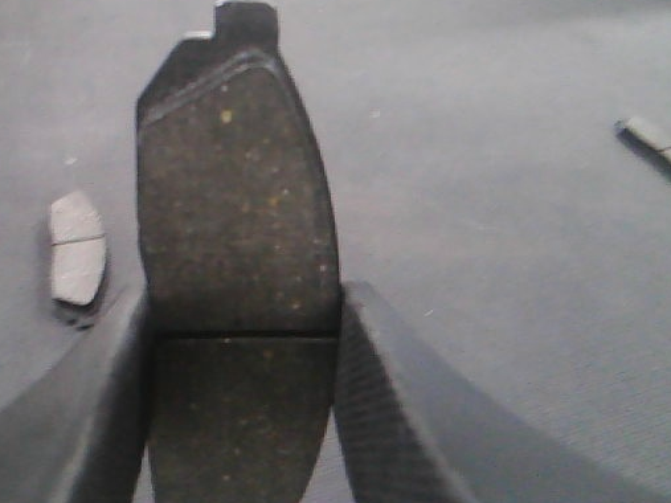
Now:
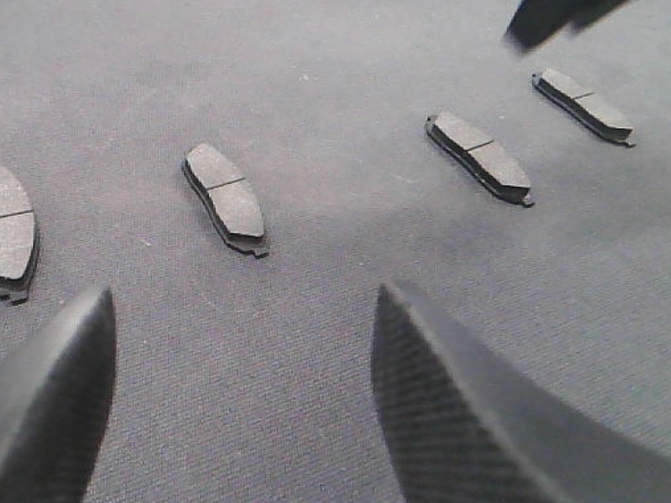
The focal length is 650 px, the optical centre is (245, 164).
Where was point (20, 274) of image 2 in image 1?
[88, 300]
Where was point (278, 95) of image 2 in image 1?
[348, 132]
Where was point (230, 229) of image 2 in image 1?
hidden
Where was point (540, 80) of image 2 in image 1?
[625, 128]
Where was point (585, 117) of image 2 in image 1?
[670, 170]
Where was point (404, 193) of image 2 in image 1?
[476, 241]
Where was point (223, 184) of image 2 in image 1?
hidden
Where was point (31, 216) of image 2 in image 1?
[102, 242]
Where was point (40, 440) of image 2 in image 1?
on the gripper
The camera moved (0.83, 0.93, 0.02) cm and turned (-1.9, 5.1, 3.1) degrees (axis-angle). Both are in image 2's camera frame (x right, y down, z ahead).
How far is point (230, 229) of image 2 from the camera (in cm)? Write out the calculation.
In image 1: hidden, so can't triangulate
Depth: about 43.2 cm
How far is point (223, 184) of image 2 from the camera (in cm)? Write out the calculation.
In image 1: hidden, so can't triangulate
Depth: about 46.5 cm
